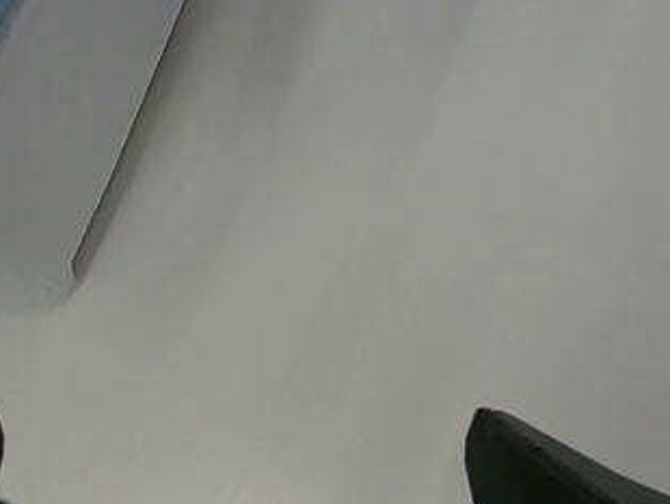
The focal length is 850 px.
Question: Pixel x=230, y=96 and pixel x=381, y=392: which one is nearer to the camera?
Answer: Pixel x=381, y=392

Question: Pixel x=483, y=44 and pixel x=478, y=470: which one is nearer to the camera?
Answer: Pixel x=478, y=470

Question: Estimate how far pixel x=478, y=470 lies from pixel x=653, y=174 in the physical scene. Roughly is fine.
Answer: About 35 cm

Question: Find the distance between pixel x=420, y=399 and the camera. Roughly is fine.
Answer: About 44 cm

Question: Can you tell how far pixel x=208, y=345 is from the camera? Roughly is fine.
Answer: About 48 cm

